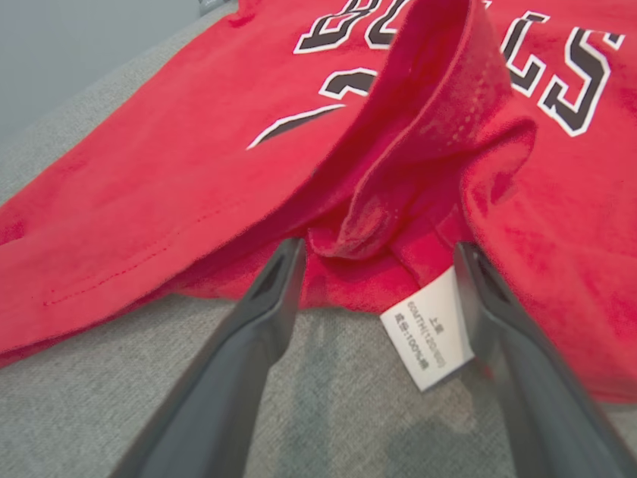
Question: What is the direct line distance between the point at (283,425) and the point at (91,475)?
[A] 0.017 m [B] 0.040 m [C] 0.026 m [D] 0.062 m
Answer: D

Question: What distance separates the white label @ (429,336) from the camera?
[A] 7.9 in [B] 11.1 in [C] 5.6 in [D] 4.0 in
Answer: D

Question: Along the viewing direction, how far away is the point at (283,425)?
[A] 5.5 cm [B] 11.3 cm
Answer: B

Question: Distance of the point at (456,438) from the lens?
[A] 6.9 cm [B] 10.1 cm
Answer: B

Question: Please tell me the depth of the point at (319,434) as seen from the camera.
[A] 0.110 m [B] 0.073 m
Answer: A

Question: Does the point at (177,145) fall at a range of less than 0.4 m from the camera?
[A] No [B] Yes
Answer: B

